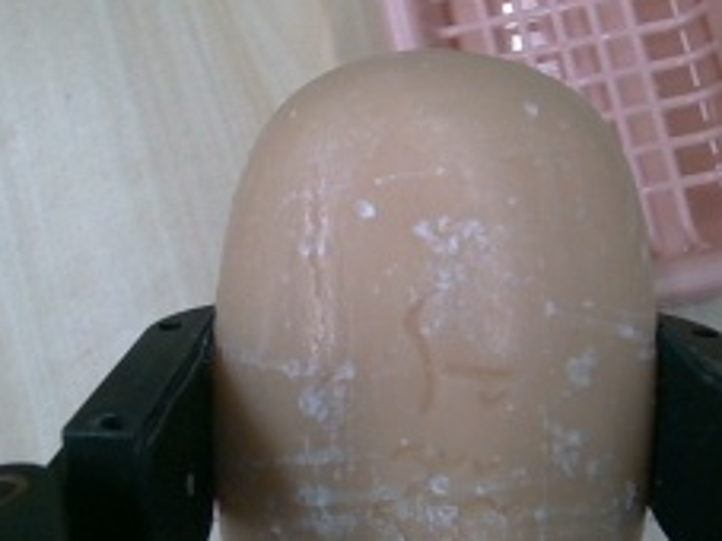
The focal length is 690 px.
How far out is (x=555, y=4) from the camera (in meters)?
0.177

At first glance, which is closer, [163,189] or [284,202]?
[284,202]

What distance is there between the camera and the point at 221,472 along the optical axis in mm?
84

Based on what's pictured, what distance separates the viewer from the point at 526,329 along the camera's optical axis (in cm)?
7.4

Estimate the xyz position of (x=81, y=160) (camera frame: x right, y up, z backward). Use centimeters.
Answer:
(-7.6, 3.0, -18.8)

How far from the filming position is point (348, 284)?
0.075 metres

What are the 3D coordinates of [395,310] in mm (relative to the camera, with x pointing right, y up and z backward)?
(4, -4, -74)

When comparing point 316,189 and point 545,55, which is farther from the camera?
point 545,55

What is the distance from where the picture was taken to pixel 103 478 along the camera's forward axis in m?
0.065

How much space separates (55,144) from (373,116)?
0.140 m

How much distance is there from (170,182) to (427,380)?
133 mm

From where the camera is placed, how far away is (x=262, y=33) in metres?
0.192

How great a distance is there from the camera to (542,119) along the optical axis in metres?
0.081

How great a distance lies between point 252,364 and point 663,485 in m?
0.052

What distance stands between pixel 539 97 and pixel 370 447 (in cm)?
4.5

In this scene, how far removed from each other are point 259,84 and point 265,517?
0.452 ft

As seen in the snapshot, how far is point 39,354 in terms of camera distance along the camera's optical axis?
7.11 inches

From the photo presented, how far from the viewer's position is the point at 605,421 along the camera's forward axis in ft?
0.255

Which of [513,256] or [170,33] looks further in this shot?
[170,33]

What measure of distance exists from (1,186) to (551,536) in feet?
0.564

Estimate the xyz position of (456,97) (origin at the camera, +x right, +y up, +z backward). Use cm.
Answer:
(1.1, 2.0, -8.0)
